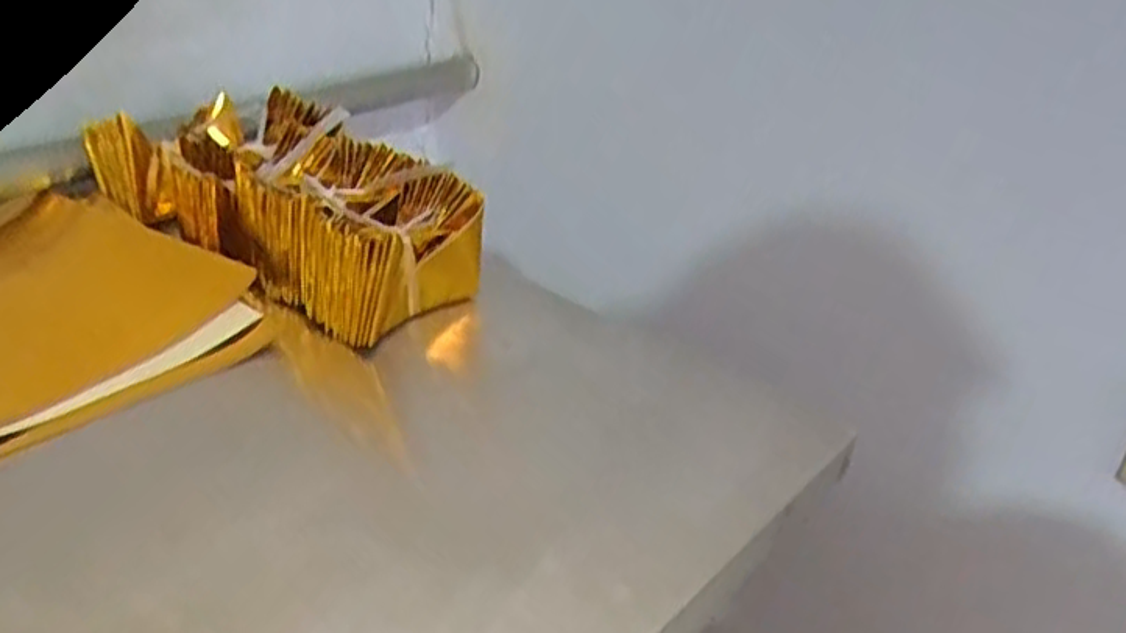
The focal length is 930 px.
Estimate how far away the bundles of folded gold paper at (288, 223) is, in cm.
63.3
